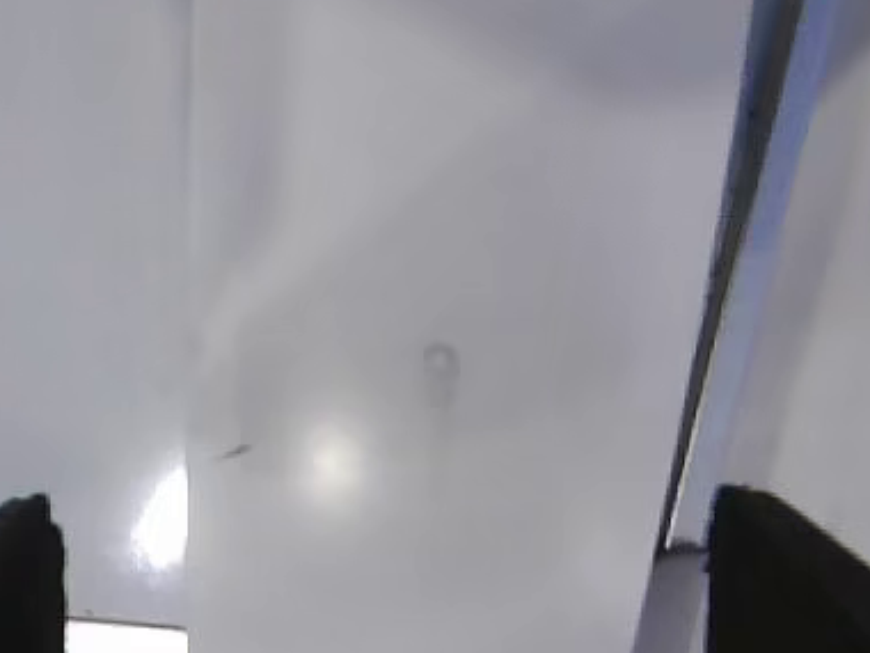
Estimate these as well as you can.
I need the distance from the fingertips to the eraser located at (454,278). [mm]
35mm from the fingertips.

